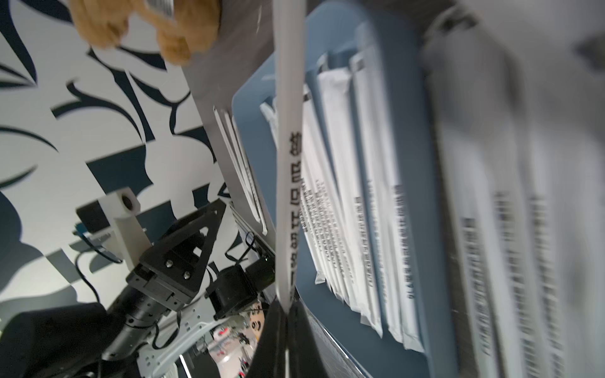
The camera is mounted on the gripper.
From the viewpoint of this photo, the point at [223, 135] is 0.432m away.
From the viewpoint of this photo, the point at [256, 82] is 0.171m away.
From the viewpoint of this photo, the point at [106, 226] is 0.229m away.
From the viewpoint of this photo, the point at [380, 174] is 0.141m away.
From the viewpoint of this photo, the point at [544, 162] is 0.079m away.
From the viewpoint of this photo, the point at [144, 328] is 0.248m away.
